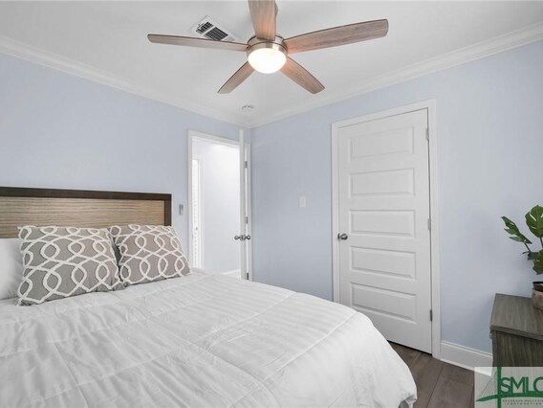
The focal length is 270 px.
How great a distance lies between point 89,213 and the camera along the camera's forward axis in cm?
221

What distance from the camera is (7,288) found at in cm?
149

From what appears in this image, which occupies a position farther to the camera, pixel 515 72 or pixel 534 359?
pixel 515 72

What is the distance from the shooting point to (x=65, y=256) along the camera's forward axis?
5.09ft

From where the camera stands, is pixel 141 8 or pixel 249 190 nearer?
pixel 141 8

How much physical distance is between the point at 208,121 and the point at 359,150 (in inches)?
69.3

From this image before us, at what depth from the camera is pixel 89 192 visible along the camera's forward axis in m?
2.21

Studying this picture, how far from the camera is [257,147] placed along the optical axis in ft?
11.8

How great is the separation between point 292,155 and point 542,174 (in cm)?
213

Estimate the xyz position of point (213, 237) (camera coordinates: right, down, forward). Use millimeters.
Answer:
(-994, 564, 4627)

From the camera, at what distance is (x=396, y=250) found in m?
2.44

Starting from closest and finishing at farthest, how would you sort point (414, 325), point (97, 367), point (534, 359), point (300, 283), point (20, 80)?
point (97, 367)
point (534, 359)
point (20, 80)
point (414, 325)
point (300, 283)

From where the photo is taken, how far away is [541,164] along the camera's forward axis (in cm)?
186

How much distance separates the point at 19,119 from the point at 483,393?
144 inches

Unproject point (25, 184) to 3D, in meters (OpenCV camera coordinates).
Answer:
(-1.80, -0.14, 1.95)

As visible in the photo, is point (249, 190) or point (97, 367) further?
point (249, 190)

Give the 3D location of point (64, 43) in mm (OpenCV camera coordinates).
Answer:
(-1485, -1148, 1916)

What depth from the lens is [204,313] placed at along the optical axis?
4.36ft

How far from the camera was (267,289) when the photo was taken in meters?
1.68

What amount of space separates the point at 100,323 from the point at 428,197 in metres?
2.41

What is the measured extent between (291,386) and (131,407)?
45 cm

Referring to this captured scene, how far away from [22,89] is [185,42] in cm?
145

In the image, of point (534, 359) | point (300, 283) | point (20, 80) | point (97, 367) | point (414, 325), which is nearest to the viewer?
point (97, 367)
